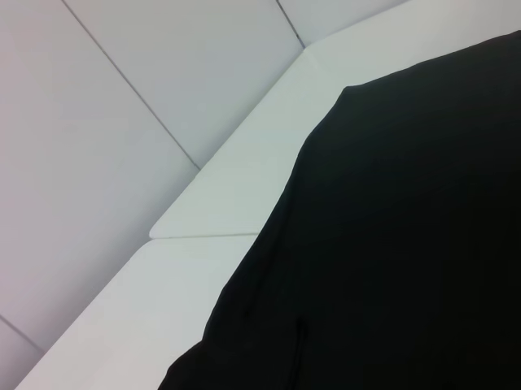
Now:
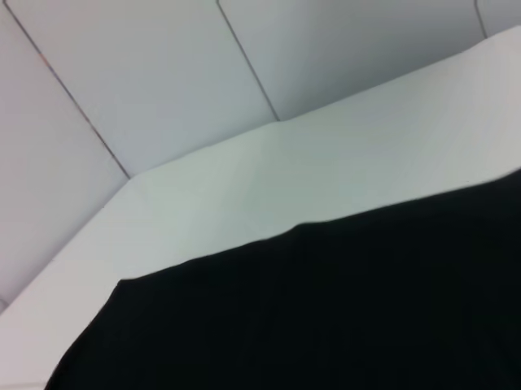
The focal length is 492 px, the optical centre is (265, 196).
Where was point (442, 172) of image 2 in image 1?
out of view
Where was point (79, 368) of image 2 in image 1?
[289, 221]
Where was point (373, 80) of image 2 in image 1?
out of view
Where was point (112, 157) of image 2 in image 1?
[287, 25]
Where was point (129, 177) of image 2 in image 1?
[304, 46]
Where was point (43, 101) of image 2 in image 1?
out of view
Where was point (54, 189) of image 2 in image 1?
[234, 58]
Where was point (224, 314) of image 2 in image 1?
[456, 172]
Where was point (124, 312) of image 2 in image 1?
[327, 172]
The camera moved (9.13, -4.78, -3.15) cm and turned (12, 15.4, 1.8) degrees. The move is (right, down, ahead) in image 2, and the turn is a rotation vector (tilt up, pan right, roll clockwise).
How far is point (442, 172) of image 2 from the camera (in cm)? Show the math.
In image 1: out of view, so can't triangulate
Depth by eye: about 53.0 cm
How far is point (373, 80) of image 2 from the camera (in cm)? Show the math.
In image 1: out of view, so can't triangulate
Depth by eye: about 85.5 cm
